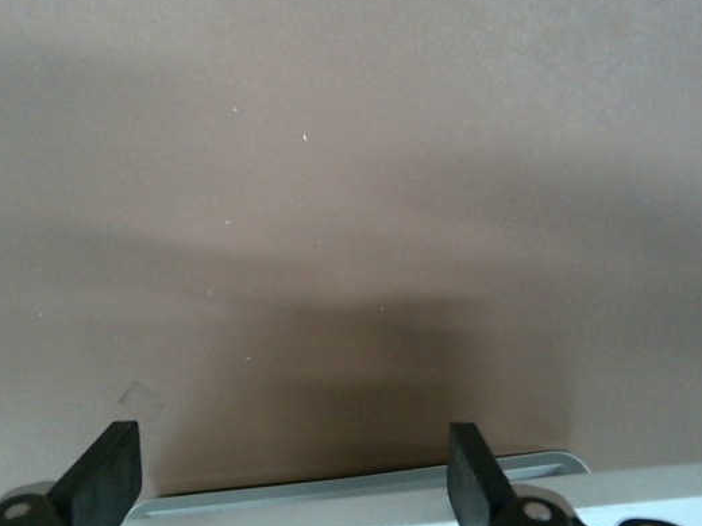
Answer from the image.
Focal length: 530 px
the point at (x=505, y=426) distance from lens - 32.7 cm.
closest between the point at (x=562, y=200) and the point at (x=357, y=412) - The point at (x=562, y=200).
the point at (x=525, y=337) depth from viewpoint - 30.3 cm.
